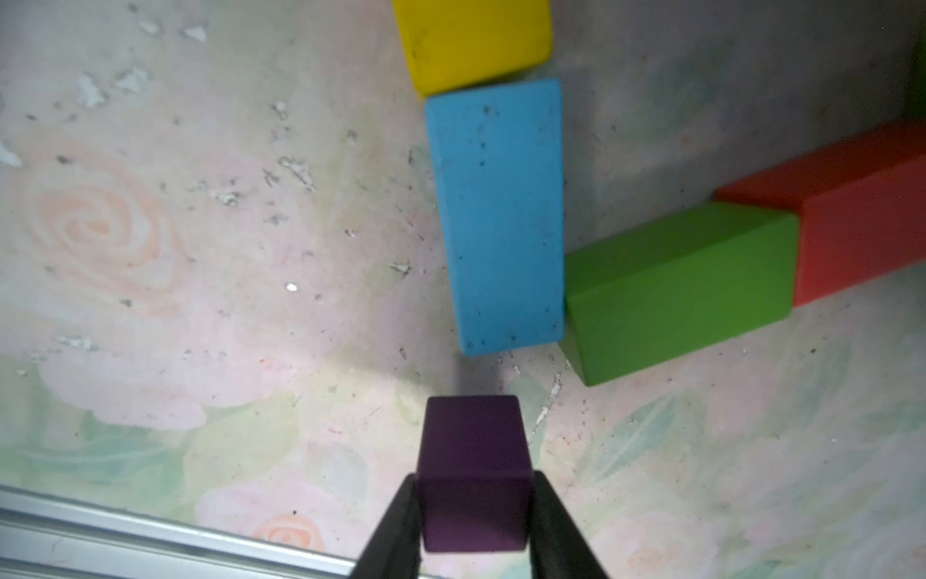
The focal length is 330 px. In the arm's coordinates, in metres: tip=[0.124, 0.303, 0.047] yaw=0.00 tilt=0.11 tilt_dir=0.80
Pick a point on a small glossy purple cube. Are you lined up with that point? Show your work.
Small glossy purple cube: pixel (470, 446)
Spot straight below the gripper: (466, 481)
Offset right in the picture: about 0.001 m
Offset up in the picture: about 0.014 m
Picture right, in the arm's axes = (cos(yaw), sin(yaw)) = (cos(0.00), sin(0.00)) = (1.000, 0.000)
Picture up, in the arm's axes = (-sin(yaw), cos(yaw)) = (0.000, 1.000)
Move = offset right * picture right + offset up * picture up = 0.001 * (1.000, 0.000) + 0.014 * (0.000, 1.000) = (0.001, 0.014) m
New position = tip + move = (0.124, 0.303) + (0.001, 0.014) = (0.125, 0.317) m
Distance to move = sqrt(0.001^2 + 0.014^2) = 0.014 m
Lined up (within 0.02 m)? 0.014 < 0.02, so yes
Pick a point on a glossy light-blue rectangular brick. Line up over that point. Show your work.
Glossy light-blue rectangular brick: pixel (501, 215)
Spot straight below the gripper: (466, 481)
Offset right in the picture: about 0.008 m
Offset up in the picture: about 0.070 m
Picture right, in the arm's axes = (cos(yaw), sin(yaw)) = (cos(0.00), sin(0.00)) = (1.000, 0.000)
Picture up, in the arm's axes = (-sin(yaw), cos(yaw)) = (0.000, 1.000)
Move = offset right * picture right + offset up * picture up = 0.008 * (1.000, 0.000) + 0.070 * (0.000, 1.000) = (0.008, 0.070) m
New position = tip + move = (0.124, 0.303) + (0.008, 0.070) = (0.132, 0.373) m
Distance to move = sqrt(0.008^2 + 0.070^2) = 0.070 m
Lined up already (within 0.02 m)? 0.070 >= 0.02, so no
